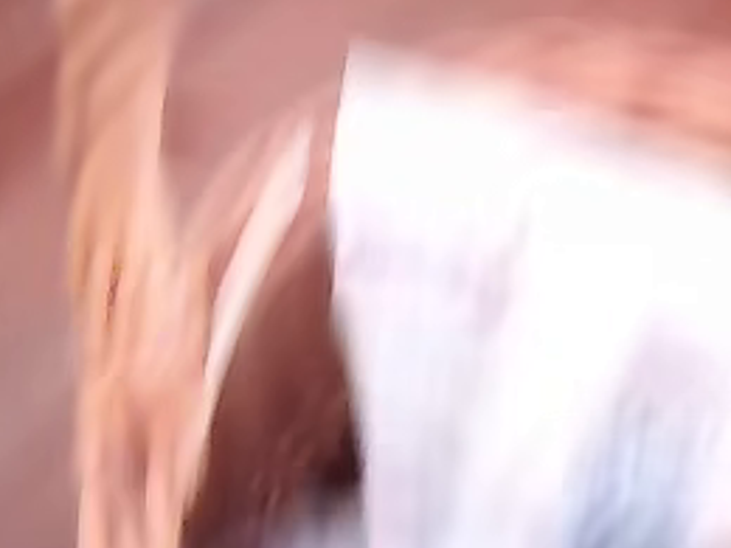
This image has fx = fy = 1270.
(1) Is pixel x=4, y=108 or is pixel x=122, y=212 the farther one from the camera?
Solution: Pixel x=4, y=108 is further away.
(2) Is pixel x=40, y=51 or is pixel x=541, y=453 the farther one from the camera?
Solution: Pixel x=40, y=51 is further away.
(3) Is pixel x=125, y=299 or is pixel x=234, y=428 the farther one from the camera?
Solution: Pixel x=234, y=428 is further away.
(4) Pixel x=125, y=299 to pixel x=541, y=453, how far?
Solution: Somewhere around 7.4 centimetres.
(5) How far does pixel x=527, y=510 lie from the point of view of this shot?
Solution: Estimated at 22.0 centimetres.
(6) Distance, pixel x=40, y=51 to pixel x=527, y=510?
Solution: Looks like 31.6 centimetres.
